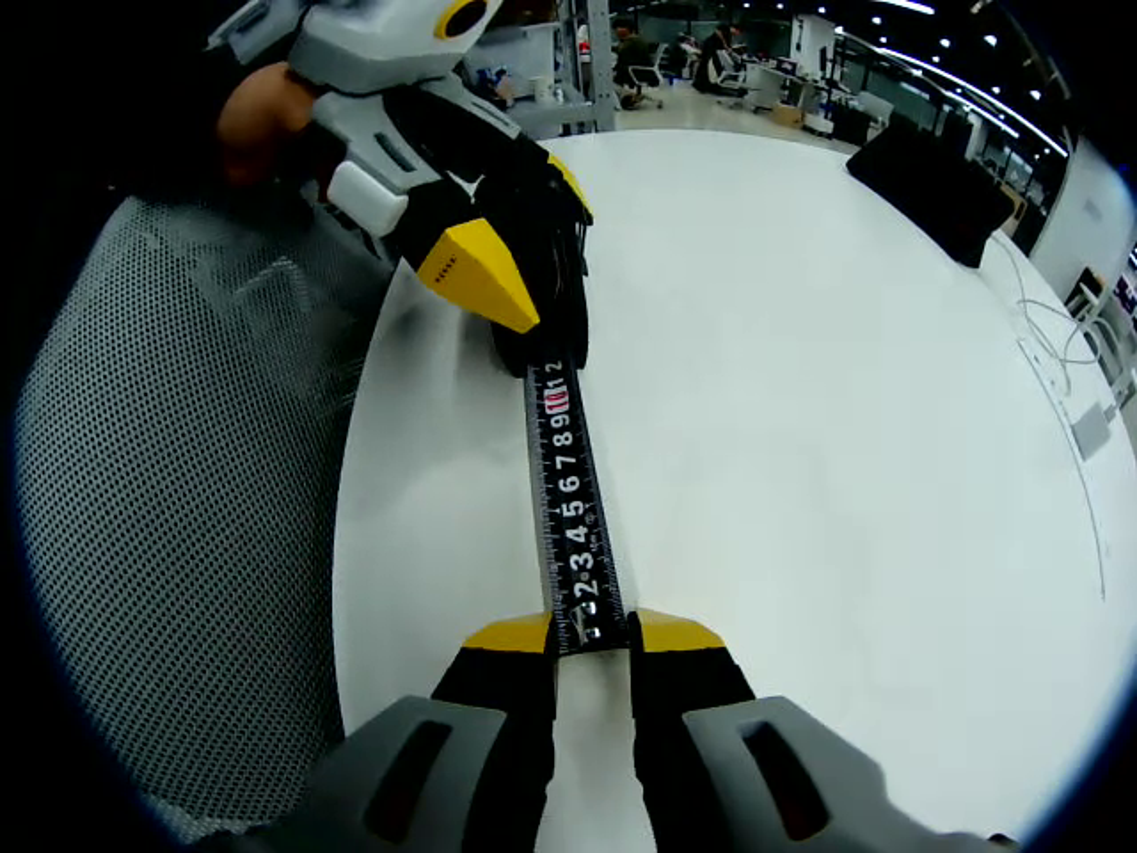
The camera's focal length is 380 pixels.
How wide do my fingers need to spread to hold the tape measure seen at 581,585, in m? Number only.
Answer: 0.024
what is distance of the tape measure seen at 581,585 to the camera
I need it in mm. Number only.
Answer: 120
